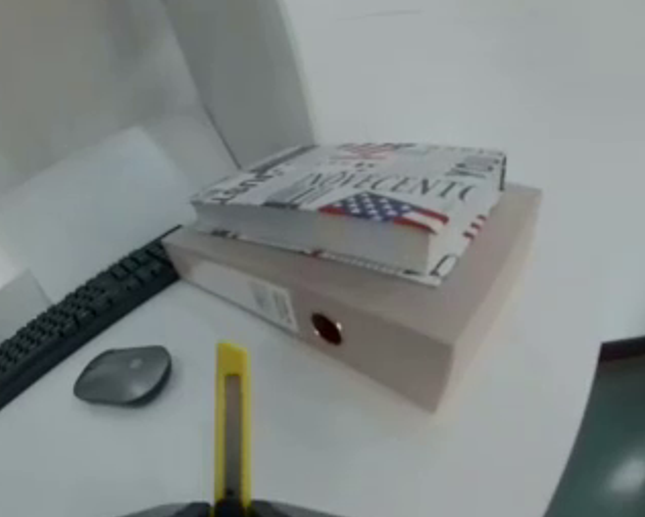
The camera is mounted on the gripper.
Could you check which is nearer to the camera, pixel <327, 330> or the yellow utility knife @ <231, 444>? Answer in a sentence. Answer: Comparing how far pixel <327, 330> and the yellow utility knife @ <231, 444> are from the camera, the nearer is the yellow utility knife @ <231, 444>.
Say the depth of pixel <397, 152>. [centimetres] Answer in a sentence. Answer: Measured from the camera, pixel <397, 152> is 29.7cm away.
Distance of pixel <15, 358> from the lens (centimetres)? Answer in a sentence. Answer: From the look of it, pixel <15, 358> is 23.8cm from the camera.
